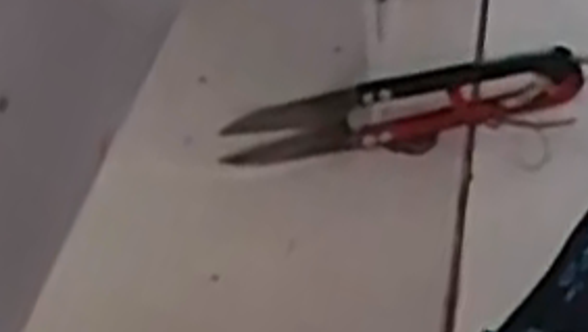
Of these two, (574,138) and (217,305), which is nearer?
(217,305)

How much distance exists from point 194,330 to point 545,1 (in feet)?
0.552

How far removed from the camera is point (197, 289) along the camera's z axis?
1.218 ft

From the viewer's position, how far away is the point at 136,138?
0.389 metres

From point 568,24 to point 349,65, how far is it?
115mm

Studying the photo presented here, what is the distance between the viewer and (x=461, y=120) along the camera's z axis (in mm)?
403

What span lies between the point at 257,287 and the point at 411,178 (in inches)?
2.27

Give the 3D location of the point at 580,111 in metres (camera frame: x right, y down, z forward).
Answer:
(0.086, -0.016, 0.408)

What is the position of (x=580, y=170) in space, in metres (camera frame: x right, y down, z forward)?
(0.083, 0.001, 0.395)

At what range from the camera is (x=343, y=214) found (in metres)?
0.382

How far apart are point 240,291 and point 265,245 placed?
0.58 inches

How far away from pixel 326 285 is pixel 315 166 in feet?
0.136

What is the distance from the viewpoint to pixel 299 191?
1.272ft

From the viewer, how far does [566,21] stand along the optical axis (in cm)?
46.1

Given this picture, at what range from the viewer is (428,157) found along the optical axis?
1.306 feet

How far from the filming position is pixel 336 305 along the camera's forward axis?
1.183ft

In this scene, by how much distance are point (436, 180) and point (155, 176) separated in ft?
0.260

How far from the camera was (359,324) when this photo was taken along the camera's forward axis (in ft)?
1.167

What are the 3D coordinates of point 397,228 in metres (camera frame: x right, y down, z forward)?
(0.028, 0.017, 0.378)
